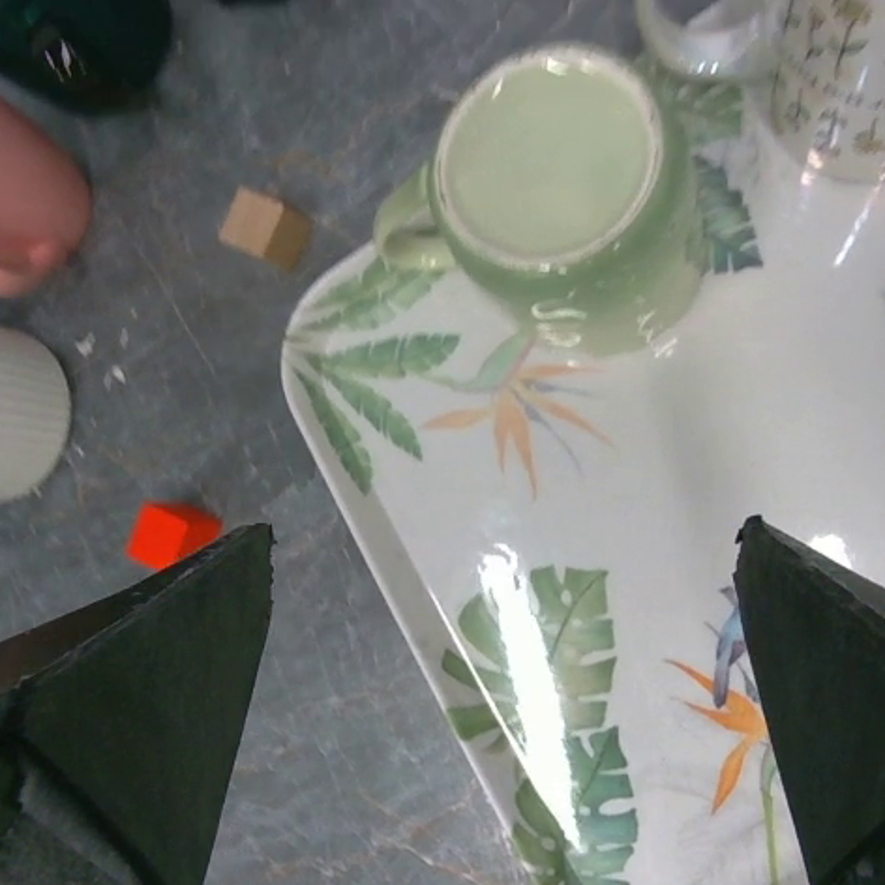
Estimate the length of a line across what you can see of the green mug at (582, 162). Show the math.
Physical size ≈ 8.1 cm
Edge pixels: (507, 312), (629, 69)
Apparent size = √((629 - 507)² + (312 - 69)²) = 272 px
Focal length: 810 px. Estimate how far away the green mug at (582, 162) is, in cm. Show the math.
Distance from the camera = focal length × physical size / apparent size = 810 × 8.1 / 272 = 24.1 cm
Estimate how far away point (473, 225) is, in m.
0.25
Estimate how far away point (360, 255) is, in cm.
34.3
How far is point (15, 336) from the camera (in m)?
0.38
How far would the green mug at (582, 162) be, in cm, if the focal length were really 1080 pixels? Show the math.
Distance from the camera = focal length × physical size / apparent size = 1080 × 8.1 / 272 = 32.2 cm
